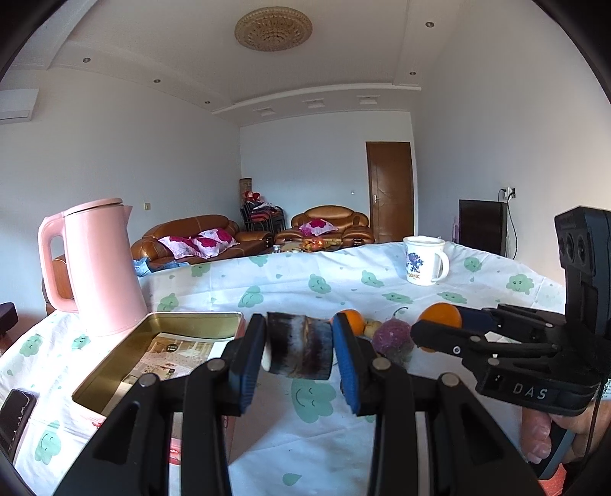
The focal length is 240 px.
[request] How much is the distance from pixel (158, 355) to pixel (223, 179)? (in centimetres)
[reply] 432.6
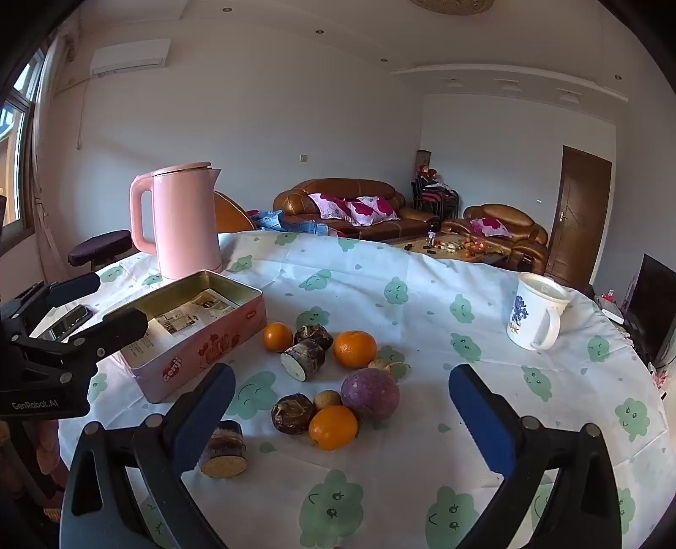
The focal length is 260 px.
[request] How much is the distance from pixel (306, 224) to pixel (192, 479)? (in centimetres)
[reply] 173.5
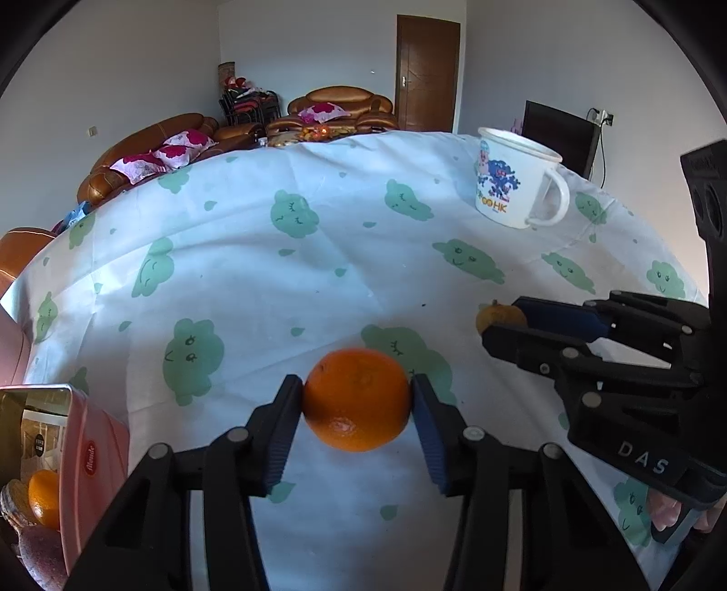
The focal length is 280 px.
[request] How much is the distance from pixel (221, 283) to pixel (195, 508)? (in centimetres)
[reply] 15.7
